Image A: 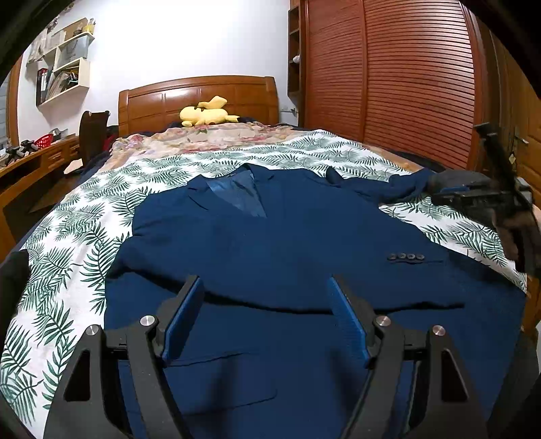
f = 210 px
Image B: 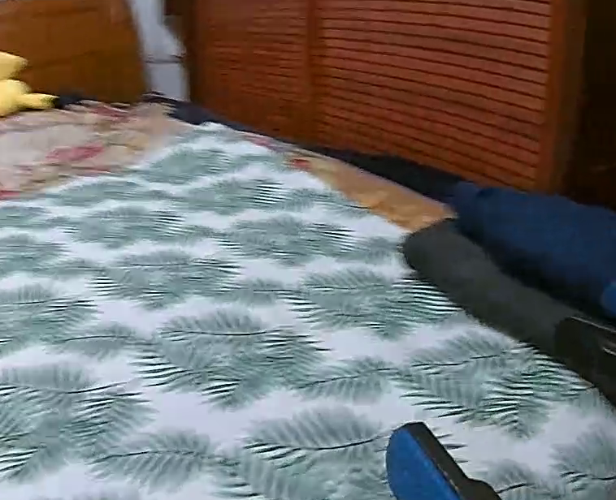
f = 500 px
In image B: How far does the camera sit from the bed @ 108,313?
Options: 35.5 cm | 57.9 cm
57.9 cm
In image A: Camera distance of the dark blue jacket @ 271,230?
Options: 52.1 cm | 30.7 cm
30.7 cm
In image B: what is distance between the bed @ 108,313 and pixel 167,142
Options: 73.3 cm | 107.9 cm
73.3 cm
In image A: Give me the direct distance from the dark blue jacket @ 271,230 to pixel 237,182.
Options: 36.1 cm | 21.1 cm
21.1 cm
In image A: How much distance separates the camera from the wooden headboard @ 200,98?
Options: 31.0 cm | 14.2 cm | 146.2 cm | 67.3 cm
146.2 cm
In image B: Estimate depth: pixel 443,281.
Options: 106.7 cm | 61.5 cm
61.5 cm
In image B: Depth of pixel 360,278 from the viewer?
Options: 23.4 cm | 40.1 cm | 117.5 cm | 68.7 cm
68.7 cm
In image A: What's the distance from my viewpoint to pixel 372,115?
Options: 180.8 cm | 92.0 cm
92.0 cm
